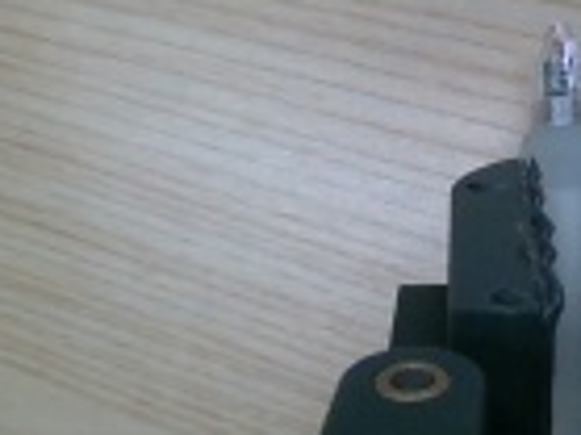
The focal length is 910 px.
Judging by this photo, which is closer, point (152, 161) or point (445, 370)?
point (445, 370)

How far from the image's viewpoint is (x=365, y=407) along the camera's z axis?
6.8 centimetres

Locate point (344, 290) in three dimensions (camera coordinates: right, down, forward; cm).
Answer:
(0.7, 1.0, 12.1)

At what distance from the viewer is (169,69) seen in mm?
141

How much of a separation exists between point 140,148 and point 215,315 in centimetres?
2.8

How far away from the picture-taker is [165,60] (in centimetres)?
14.1

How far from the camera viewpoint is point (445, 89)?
12.6cm

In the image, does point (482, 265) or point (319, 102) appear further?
point (319, 102)

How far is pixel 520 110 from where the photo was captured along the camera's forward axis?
0.12m

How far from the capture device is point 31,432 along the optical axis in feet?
0.42

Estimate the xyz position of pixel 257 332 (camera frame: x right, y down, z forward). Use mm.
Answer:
(-4, 15, 123)

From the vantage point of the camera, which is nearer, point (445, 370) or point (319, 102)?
point (445, 370)

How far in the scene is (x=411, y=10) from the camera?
132mm

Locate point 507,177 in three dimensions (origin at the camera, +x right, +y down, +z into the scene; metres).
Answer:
(0.022, -0.004, 0.091)

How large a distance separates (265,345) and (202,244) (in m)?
0.02

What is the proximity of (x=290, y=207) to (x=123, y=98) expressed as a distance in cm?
3.2

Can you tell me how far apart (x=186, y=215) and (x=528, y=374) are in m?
0.07

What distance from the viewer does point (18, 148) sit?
0.14 m

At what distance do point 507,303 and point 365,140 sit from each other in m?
0.06

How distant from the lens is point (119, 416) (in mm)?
125
